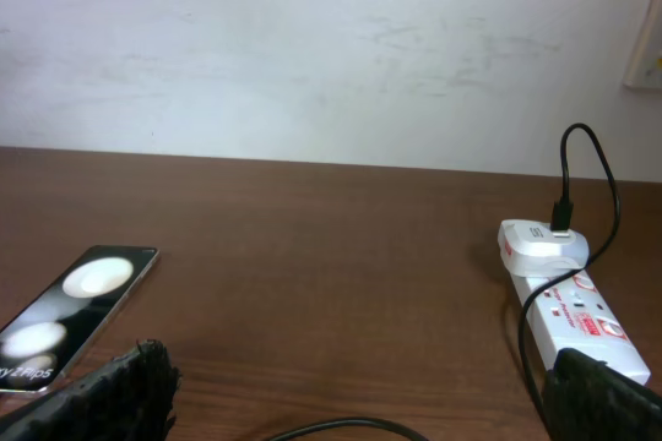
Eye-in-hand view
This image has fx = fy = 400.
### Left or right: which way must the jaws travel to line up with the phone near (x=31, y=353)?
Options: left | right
left

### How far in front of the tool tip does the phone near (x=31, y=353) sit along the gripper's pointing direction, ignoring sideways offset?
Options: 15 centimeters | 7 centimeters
15 centimeters

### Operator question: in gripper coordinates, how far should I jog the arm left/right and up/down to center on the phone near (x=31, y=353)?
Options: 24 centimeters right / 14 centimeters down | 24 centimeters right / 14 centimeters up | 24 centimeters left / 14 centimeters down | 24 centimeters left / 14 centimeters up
24 centimeters left / 14 centimeters down

